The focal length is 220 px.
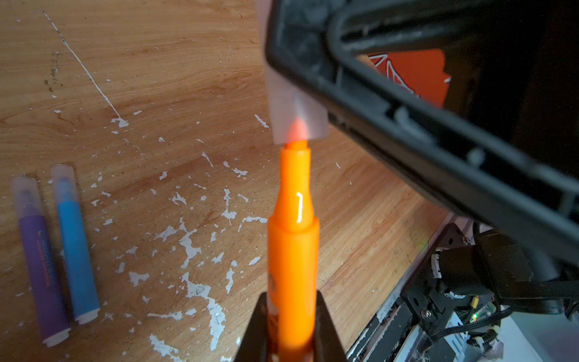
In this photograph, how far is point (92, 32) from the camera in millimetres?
282

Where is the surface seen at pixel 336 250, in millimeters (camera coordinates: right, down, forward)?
(64, 88, 302)

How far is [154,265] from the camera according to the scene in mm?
215

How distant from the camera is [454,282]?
324 mm

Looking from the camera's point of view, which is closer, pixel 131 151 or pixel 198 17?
pixel 131 151

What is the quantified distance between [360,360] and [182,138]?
0.330 meters

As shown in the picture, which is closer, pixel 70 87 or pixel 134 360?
pixel 134 360

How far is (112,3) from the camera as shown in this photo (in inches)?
12.24

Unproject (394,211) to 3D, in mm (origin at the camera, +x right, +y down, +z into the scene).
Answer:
(176, 48, 375)

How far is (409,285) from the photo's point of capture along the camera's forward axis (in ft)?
1.064

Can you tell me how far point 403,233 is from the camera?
1.195 ft

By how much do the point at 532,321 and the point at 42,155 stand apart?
2.475 ft

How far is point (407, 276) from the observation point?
13.23 inches

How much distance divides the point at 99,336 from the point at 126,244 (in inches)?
2.74

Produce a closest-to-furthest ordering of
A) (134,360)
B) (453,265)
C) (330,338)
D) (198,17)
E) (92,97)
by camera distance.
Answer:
(330,338) < (134,360) < (92,97) < (453,265) < (198,17)

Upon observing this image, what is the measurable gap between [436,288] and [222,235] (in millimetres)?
323

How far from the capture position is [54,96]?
0.773ft
